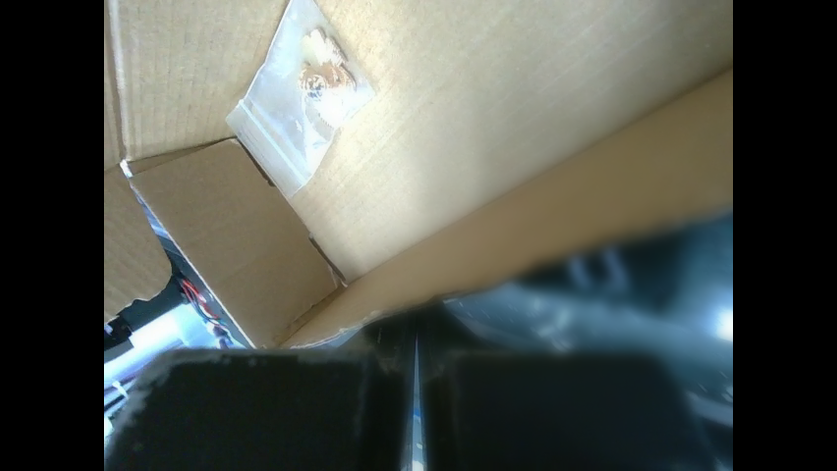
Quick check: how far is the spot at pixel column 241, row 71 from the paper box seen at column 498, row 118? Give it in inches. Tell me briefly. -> Somewhere around 4.4 inches.
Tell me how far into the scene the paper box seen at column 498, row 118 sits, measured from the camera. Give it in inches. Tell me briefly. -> Around 4.5 inches.
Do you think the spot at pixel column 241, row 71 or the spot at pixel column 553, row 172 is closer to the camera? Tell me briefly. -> The nearer one is the spot at pixel column 553, row 172.
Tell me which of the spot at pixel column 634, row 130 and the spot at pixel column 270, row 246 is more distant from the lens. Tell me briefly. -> My answer is the spot at pixel column 270, row 246.
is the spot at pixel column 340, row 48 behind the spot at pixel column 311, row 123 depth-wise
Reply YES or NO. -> NO.
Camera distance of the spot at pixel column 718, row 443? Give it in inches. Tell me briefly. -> About 4.4 inches.
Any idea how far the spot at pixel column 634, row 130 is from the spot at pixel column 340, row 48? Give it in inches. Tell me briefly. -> Just about 3.9 inches.
